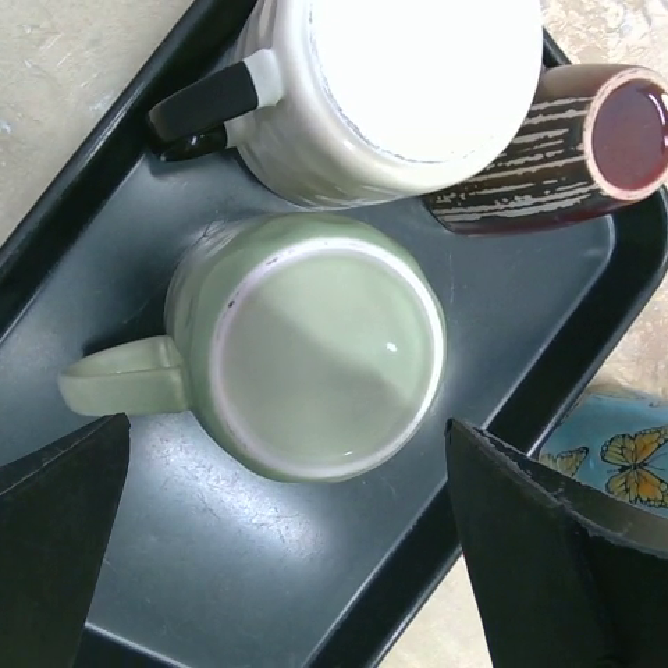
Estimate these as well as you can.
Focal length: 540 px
**Question:** does the tool need to go right to center on the white mug at [351, 103]
Answer yes or no.
**Answer:** Yes

**Question:** Please estimate how far the white mug at [351, 103] lies ahead of the gripper tips along its pointing axis. Answer in cm. Use a full sentence.
**Answer:** Projected onto the approach axis, the distance from the fingertips to the white mug at [351, 103] comes to 6.4 centimeters.

**Question:** Which way should the end effector shift to line up with the black tray at [233, 567], left or right? Use a full sentence.
**Answer:** With respect to the fingers, the black tray at [233, 567] is located on the left.

**Question:** How distant is the pale green mug at [301, 348] from the gripper fingertips (cm)? Use a full sentence.
**Answer:** The pale green mug at [301, 348] sits 2.2 centimeters from the gripper's fingertips.

